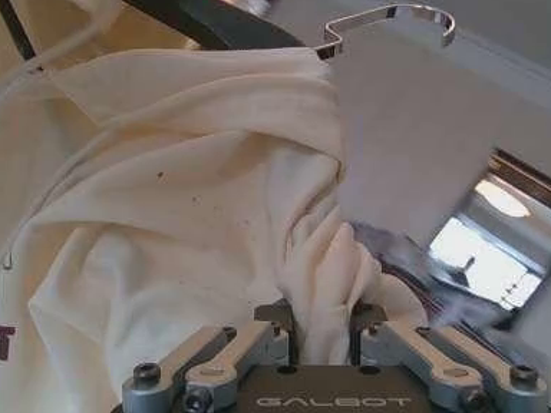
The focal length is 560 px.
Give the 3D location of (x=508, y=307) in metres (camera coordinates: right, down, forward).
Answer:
(1.407, 0.610, 3.361)

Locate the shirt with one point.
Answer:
[195,200]

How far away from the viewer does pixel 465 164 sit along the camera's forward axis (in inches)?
147.74

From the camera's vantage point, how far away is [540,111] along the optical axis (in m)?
3.616

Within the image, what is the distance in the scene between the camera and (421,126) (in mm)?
3962

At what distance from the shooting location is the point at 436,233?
3.724 metres

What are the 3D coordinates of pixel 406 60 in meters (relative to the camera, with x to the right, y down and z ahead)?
(0.986, -1.093, 4.147)

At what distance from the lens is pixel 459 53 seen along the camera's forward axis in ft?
12.895

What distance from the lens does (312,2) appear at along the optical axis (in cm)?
467.5

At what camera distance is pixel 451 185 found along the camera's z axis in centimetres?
375.7

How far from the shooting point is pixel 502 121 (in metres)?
3.705

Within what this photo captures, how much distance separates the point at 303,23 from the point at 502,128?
6.229ft
